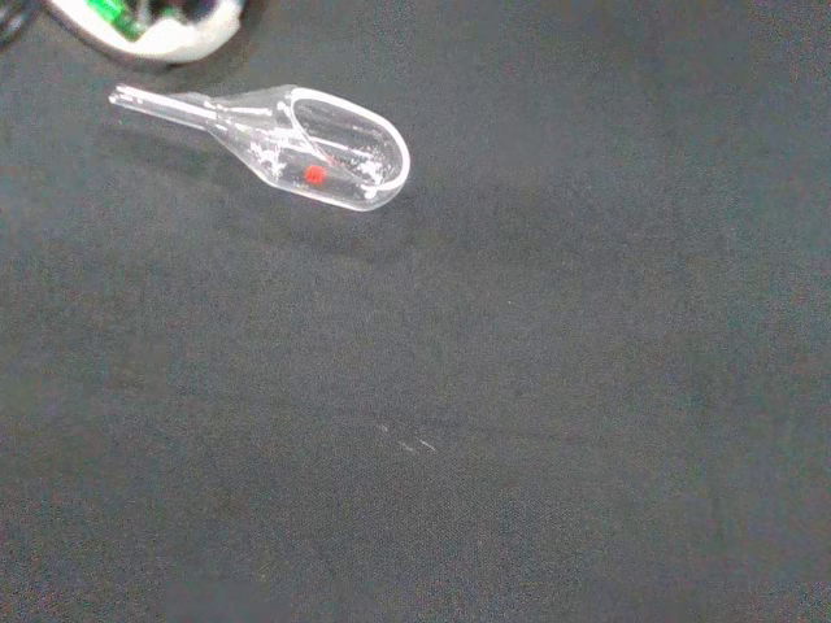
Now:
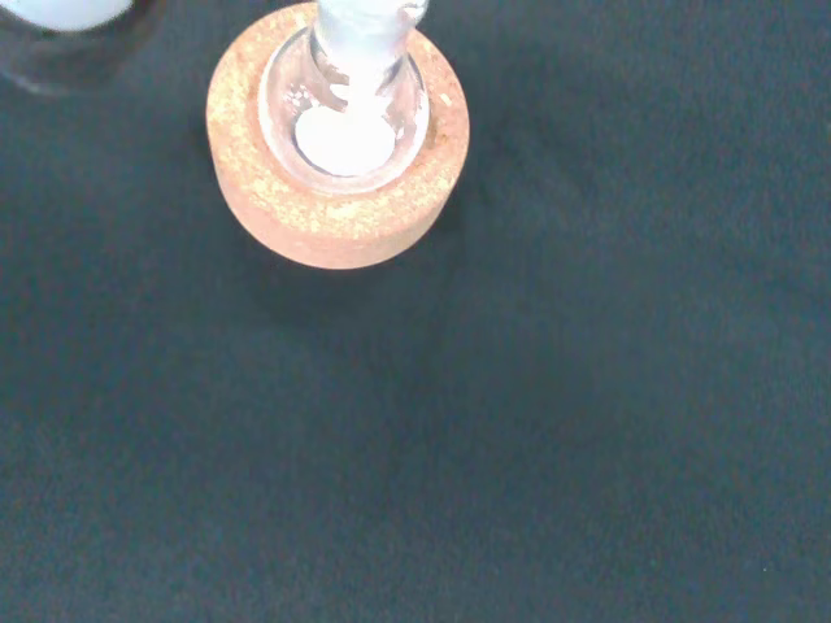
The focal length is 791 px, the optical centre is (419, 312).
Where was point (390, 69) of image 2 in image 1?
out of view
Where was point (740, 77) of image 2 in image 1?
[258, 396]
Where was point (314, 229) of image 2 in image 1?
out of view
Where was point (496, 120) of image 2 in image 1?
out of view
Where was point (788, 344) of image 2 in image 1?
out of view
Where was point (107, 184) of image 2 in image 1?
out of view
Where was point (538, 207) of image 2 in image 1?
out of view
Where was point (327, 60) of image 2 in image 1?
out of view
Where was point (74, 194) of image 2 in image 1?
out of view
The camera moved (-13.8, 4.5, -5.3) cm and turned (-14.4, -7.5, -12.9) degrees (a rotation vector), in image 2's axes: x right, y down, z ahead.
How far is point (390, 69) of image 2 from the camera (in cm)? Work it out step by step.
Match in image 1: out of view, so can't triangulate
Estimated depth ≈ 20.9 cm
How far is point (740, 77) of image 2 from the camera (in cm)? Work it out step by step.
Match in image 1: (258, 396)
Lens distortion: small
Without the rotation = (258, 396) rotated by (14.4, 7.5, 12.9) degrees = (370, 171)
Disparity in x = 370 - 740 = -370 px
Pixels from centre = 370 - 419 = -49 px
Depth = (focal length · move right - pixels from centre · move ahead) / disparity = (791 · (-13.8) - (-49) · (-5.3)) / (-370) = (-10915.8 - 259.7) / (-370) = -11175.5 / (-370) = 30.2 cm
